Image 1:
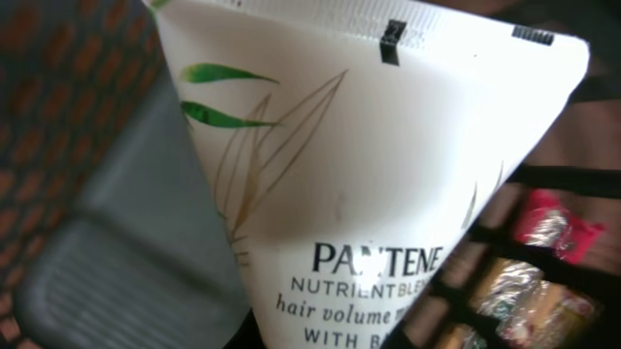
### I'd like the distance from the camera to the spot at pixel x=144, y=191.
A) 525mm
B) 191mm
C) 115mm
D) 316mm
D) 316mm

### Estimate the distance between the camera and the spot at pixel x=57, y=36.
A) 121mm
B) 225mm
B) 225mm

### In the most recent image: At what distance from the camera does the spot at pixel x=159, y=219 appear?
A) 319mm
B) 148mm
A) 319mm

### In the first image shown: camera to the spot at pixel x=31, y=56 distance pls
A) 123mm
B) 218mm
B) 218mm

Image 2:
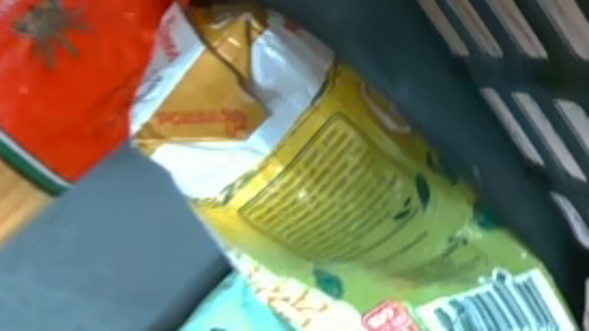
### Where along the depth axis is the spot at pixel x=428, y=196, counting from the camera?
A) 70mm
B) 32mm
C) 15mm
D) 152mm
D) 152mm

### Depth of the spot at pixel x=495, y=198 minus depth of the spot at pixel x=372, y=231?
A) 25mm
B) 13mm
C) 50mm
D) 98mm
C) 50mm

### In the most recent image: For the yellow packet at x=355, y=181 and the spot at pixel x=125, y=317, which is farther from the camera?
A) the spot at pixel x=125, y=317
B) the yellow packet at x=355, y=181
A) the spot at pixel x=125, y=317

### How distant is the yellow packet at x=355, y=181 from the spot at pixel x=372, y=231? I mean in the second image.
14mm

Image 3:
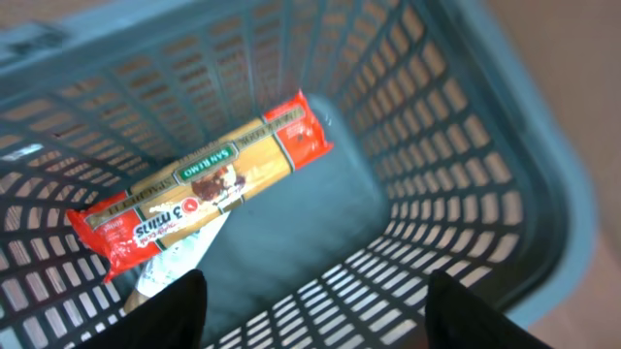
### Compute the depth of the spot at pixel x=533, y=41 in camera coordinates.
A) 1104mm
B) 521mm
B) 521mm

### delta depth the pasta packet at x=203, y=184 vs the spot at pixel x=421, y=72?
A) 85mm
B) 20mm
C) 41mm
A) 85mm

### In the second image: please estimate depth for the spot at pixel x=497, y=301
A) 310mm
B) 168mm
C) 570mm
B) 168mm

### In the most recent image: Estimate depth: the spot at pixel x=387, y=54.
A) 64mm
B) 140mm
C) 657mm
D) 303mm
D) 303mm

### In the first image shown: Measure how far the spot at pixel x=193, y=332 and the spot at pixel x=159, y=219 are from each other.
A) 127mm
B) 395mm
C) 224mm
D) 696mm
A) 127mm

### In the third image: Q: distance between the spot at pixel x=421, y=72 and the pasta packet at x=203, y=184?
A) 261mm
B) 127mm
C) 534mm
A) 261mm

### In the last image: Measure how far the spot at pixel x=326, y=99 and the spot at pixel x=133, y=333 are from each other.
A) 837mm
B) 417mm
B) 417mm

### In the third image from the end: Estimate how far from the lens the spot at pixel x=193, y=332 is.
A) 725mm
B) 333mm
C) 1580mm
B) 333mm

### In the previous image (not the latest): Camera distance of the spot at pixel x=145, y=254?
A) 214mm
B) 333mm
A) 214mm

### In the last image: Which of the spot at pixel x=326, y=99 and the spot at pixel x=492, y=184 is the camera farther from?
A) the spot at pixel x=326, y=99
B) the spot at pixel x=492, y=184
A) the spot at pixel x=326, y=99

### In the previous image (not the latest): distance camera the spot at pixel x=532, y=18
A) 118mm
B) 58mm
A) 118mm

